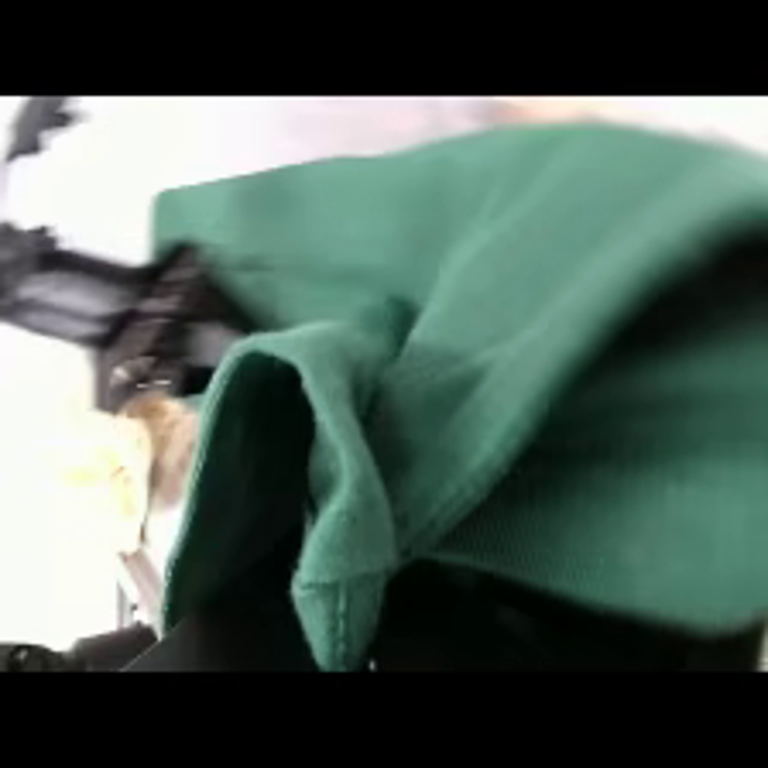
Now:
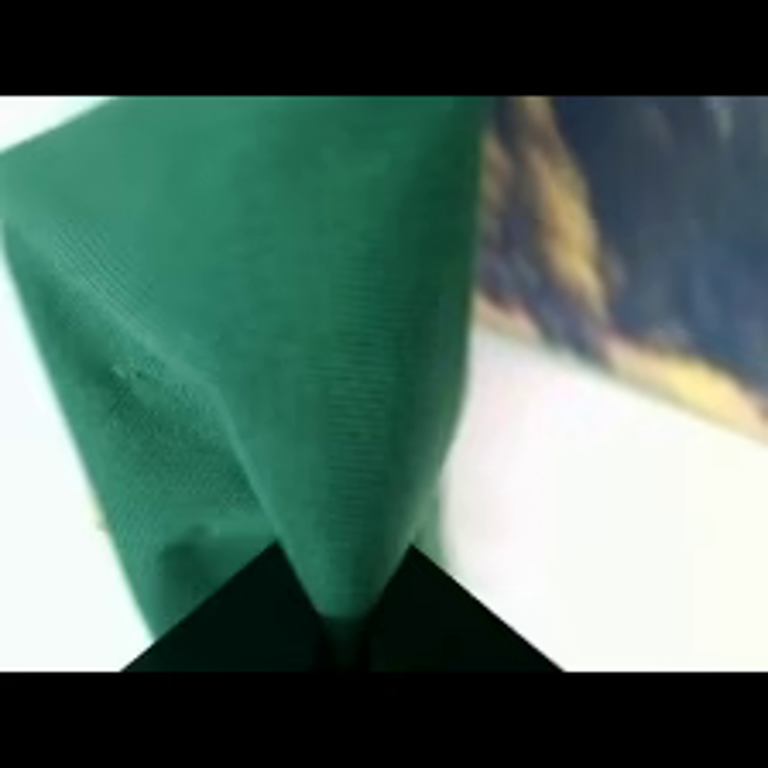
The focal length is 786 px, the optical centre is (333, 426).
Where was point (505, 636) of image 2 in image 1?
on the gripper
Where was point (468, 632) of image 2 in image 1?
on the gripper
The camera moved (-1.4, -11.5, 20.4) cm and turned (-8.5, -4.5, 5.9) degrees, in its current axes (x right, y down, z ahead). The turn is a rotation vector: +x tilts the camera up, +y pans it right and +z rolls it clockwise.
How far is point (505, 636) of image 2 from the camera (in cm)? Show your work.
In image 1: it moves with the camera, so can't triangulate
Estimated depth ≈ 14.9 cm
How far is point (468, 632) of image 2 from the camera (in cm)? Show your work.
In image 1: it moves with the camera, so can't triangulate
Estimated depth ≈ 15.1 cm
